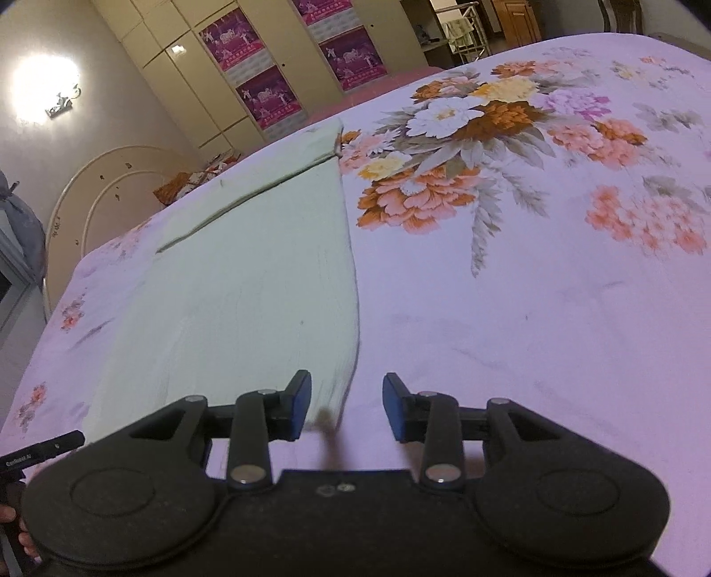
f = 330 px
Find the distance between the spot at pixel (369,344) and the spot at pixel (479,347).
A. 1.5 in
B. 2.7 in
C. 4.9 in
B.
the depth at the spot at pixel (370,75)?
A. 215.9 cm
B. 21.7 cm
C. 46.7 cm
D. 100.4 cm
A.
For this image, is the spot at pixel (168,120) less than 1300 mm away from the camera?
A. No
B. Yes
A.
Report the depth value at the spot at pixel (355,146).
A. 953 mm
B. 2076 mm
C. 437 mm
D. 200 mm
C.
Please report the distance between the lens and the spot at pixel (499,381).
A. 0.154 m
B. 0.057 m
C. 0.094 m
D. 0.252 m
A.
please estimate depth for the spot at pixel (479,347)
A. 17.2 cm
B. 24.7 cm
A.
